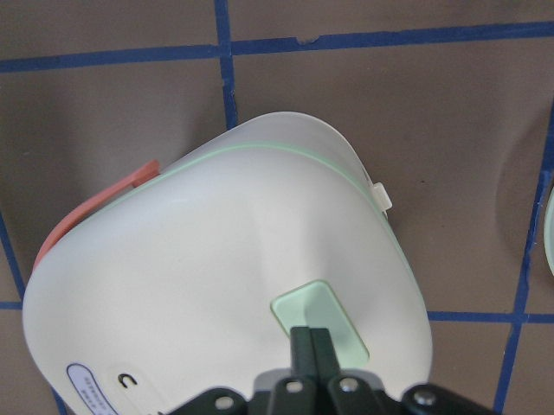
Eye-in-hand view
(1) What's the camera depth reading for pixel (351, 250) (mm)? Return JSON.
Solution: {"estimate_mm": 155}
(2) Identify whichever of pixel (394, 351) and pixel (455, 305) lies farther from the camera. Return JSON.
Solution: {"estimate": "pixel (455, 305)"}
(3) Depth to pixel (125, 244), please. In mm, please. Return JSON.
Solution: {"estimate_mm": 162}
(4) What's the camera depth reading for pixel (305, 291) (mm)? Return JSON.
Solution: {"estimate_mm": 156}
